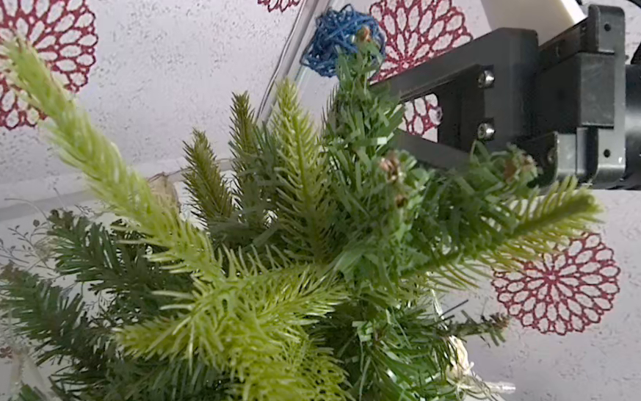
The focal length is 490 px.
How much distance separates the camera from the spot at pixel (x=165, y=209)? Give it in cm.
14.0 centimeters
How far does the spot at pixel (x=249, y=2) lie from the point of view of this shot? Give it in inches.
28.4 inches
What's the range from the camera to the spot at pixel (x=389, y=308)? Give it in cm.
19.7 centimeters
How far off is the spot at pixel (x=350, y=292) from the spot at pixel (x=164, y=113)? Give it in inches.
23.3 inches
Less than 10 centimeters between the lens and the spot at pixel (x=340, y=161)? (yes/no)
no
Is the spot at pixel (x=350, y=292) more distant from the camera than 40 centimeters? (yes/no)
no
